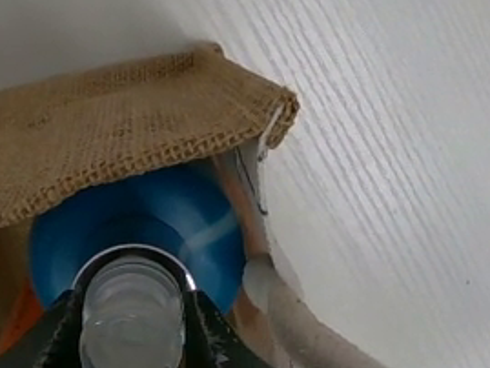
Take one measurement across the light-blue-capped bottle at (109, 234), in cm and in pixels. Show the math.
True size ≈ 5.3 cm
Opposite edges: (31, 233), (243, 238)
Size in pixels = √((243 - 31)² + (238 - 233)²) = 212 px
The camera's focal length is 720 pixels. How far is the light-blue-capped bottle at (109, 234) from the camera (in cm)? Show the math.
Depth = focal length × true size / size in pixels = 720 × 5.3 / 212 = 18.0 cm
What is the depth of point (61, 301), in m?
0.137
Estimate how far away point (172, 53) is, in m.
0.295
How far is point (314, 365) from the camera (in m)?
0.136
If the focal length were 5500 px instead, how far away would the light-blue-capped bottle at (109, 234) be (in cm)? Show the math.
Depth = focal length × true size / size in pixels = 5500 × 5.3 / 212 = 137.5 cm
